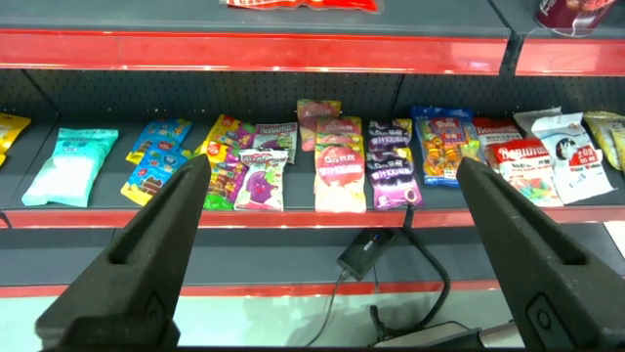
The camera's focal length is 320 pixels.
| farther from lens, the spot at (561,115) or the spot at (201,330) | the spot at (201,330) |
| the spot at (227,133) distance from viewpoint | 30.7 in |
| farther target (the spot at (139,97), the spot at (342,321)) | the spot at (342,321) |
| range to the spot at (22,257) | 45.0 in |
